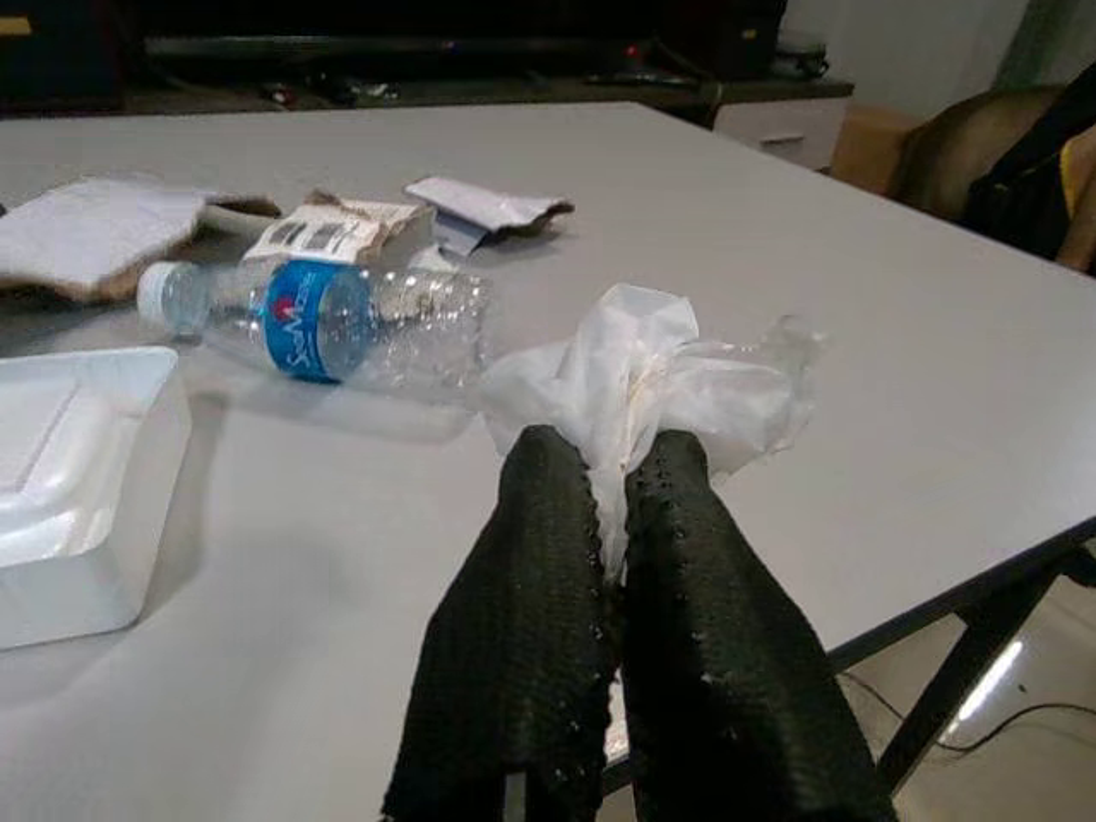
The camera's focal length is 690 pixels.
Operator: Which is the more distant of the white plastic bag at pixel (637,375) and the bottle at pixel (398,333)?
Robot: the bottle
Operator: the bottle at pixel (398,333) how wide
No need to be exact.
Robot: ~49 mm
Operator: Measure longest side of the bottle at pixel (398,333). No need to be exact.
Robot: ~154 mm
